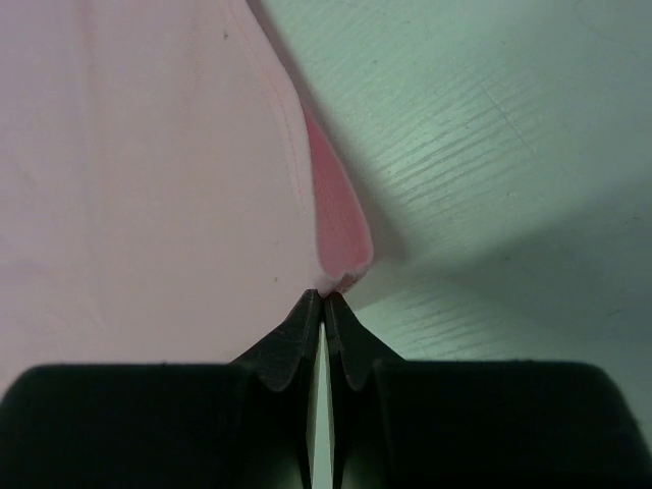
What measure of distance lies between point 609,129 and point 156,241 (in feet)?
0.732

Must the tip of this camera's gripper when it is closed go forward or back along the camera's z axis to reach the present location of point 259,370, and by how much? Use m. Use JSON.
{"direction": "back", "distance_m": 0.074}

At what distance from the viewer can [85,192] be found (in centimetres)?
26.5

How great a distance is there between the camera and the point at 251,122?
17.4 centimetres

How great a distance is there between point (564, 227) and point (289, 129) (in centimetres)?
10.9

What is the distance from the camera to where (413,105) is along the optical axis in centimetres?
15.1

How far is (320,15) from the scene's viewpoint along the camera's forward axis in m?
0.161

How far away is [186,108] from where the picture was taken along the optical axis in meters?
0.206

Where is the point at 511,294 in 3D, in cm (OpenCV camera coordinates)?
(6.9, 1.9, 14.7)

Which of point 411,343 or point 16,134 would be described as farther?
point 16,134

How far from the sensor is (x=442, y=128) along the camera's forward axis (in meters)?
0.148

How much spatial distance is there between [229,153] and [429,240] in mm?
95

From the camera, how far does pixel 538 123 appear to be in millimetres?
132

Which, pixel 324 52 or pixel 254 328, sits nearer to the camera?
pixel 324 52

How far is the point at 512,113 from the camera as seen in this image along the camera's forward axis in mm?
135

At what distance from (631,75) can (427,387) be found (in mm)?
135

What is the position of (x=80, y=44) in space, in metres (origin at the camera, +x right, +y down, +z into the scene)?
(-0.146, -0.120, 0.238)

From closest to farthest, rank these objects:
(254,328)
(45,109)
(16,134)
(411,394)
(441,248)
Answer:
(411,394), (441,248), (254,328), (45,109), (16,134)

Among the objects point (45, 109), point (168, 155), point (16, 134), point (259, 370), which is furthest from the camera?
point (16, 134)

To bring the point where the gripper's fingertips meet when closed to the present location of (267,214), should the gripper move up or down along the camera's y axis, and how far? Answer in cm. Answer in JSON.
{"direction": "up", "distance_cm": 3.1}

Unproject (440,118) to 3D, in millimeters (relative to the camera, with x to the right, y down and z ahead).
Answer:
(43, -46, 147)

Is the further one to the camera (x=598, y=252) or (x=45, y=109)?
(x=45, y=109)

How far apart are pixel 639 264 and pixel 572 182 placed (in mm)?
33

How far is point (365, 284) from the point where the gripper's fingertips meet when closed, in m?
0.034

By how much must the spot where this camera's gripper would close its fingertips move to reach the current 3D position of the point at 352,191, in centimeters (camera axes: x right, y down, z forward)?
(1.5, -4.0, 1.2)

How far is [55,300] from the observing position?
311mm
